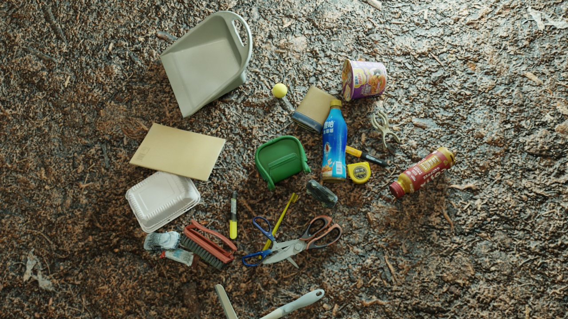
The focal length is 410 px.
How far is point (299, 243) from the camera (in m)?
1.011
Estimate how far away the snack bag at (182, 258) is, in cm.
103.3
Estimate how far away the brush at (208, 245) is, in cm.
101.9
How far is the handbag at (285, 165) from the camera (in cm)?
106.0
